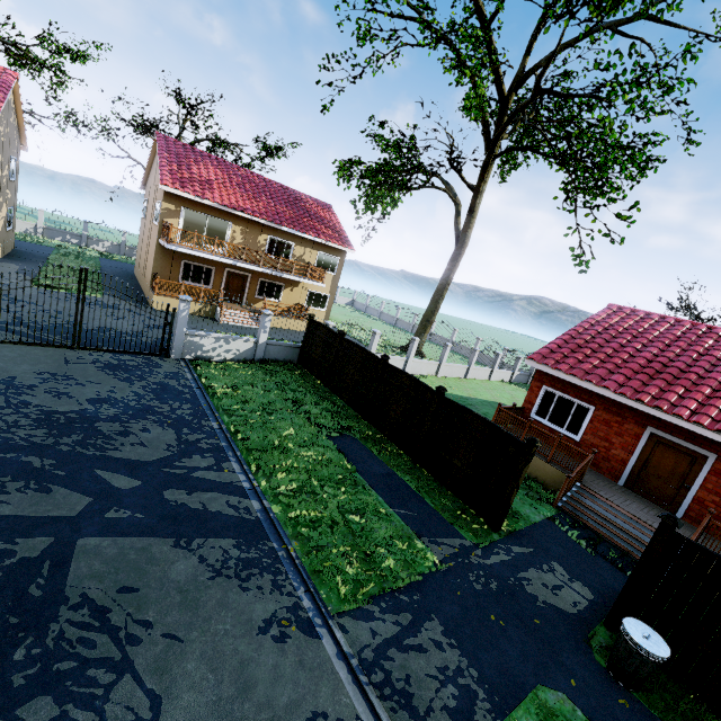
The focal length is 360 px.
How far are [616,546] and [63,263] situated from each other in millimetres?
33563

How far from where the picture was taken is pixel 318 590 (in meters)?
6.22

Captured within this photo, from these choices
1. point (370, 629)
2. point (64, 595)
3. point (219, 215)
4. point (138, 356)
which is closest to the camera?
point (64, 595)

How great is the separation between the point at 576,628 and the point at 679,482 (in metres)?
7.36

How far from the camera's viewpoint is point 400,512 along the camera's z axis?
879cm

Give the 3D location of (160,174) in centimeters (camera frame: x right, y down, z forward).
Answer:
(-1135, -1059, 2047)

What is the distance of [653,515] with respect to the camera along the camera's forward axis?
1074 centimetres

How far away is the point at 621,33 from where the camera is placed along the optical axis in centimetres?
2253

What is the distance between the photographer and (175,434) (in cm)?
939

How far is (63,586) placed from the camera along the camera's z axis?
5074mm

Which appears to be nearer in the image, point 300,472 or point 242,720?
point 242,720

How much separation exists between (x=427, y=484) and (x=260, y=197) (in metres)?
23.0

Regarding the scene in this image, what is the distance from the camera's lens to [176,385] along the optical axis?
1209cm

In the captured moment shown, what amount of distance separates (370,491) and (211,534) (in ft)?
12.8

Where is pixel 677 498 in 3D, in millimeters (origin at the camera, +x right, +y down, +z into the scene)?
(9848, 4286, 11195)

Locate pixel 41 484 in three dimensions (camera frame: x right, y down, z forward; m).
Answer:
(-5.87, 2.29, 6.62)

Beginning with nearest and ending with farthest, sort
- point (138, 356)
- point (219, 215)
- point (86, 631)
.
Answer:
point (86, 631) → point (138, 356) → point (219, 215)

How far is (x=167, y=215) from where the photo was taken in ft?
69.4

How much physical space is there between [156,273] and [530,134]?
102 feet

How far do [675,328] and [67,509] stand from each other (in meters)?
20.1

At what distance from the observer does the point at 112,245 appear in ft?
116

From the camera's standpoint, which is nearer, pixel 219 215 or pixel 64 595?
pixel 64 595

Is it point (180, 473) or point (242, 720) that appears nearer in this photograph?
point (242, 720)
